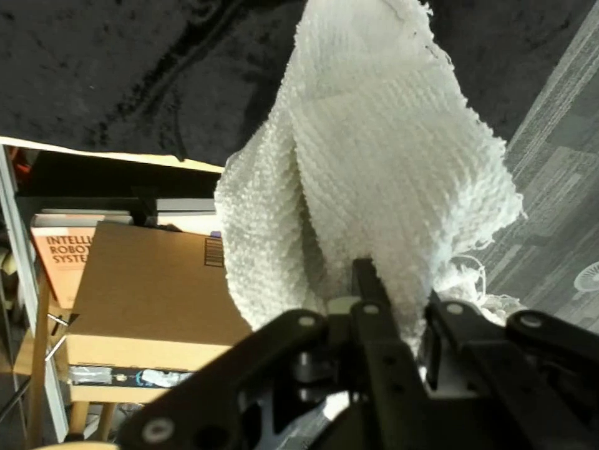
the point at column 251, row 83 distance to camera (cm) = 39.6
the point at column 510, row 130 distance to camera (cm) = 46.7
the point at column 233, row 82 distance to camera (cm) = 39.3
